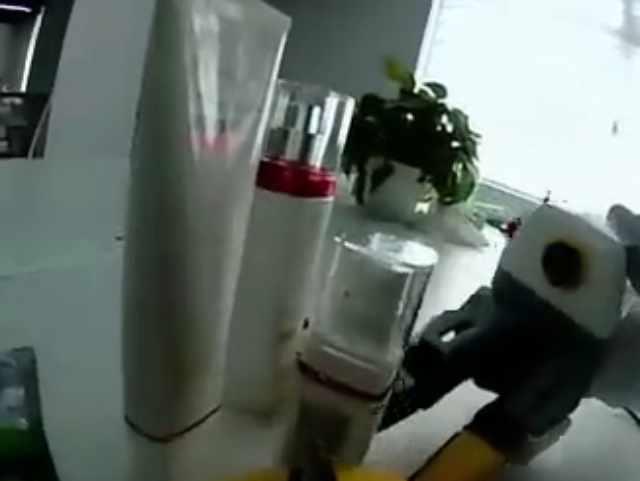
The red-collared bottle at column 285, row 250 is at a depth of 0.18 metres.
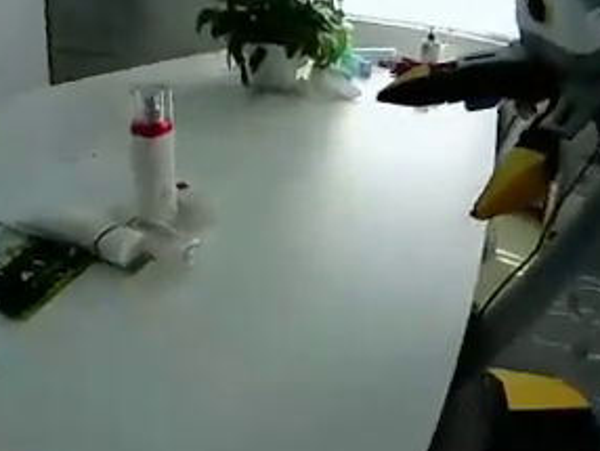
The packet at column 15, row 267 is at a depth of 0.39 metres.
